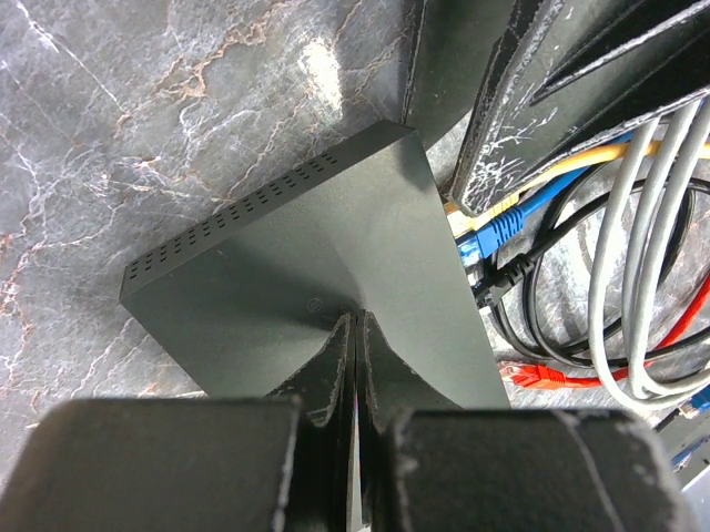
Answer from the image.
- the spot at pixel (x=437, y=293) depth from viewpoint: 6.3 in
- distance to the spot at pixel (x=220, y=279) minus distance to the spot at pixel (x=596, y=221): -3.4 in
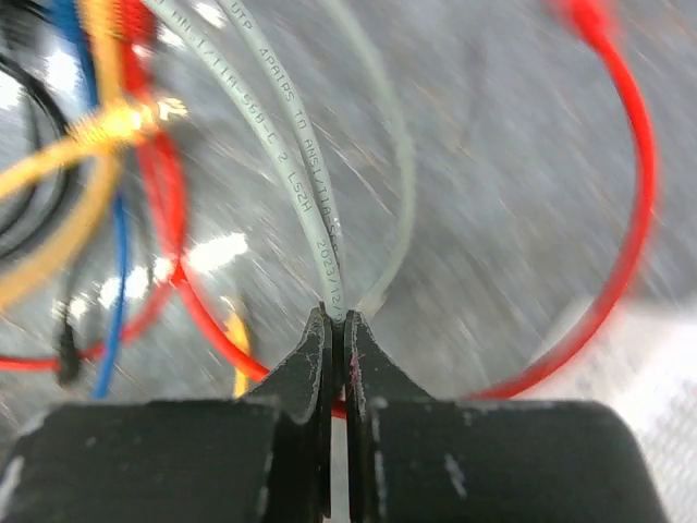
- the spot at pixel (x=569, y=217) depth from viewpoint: 10.1 in
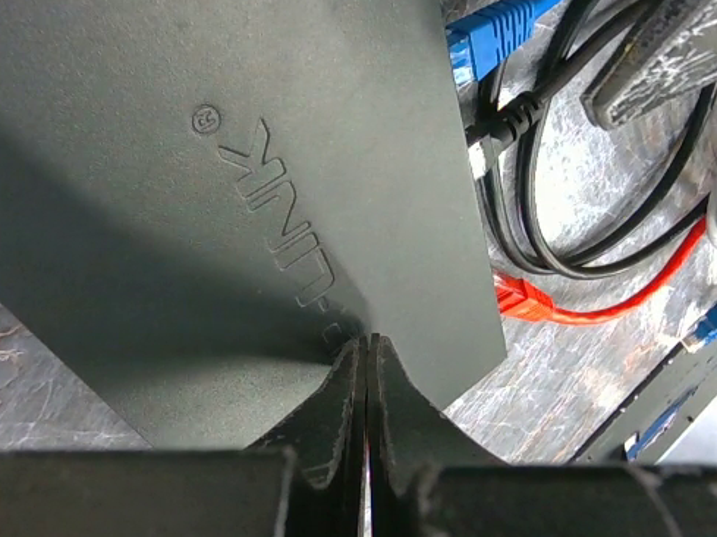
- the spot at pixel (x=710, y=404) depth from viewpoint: 17.2 in
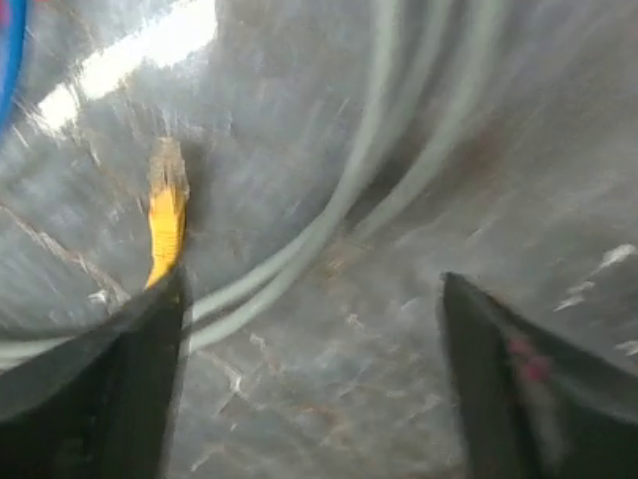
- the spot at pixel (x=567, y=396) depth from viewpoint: 3.1 in
